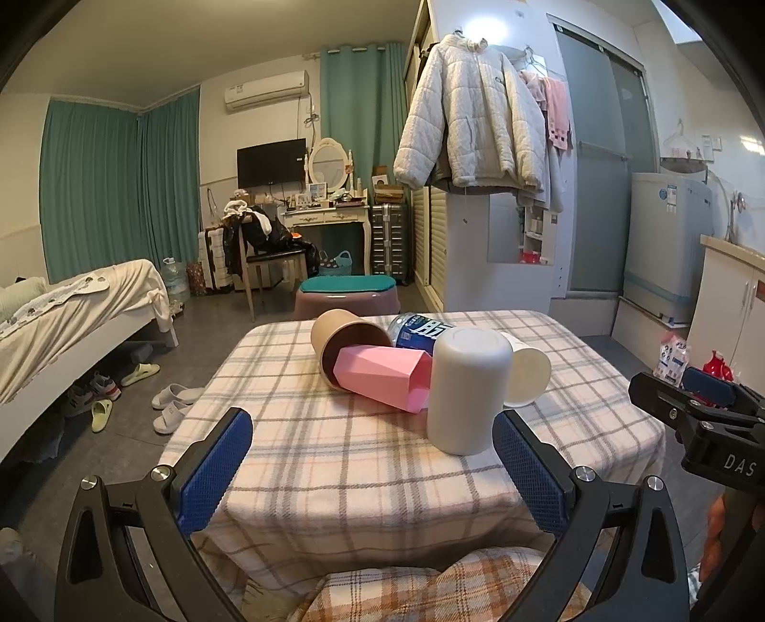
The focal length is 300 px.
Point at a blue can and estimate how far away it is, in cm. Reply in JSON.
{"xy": [412, 331], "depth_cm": 34.9}
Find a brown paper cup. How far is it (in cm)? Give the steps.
Position in the image: (338, 329)
Endpoints: (319, 364), (366, 321)
Size in pixels = sqrt((366 - 319)**2 + (364 - 321)**2) = 64 px
Physical size ~ 7.3 cm
Depth = focal length * physical size / size in pixels = 300 * 7.3 / 64 = 34.2 cm
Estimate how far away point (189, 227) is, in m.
2.811
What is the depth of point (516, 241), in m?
1.480
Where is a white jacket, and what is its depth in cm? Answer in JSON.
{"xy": [471, 89], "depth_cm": 86.8}
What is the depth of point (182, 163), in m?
2.501
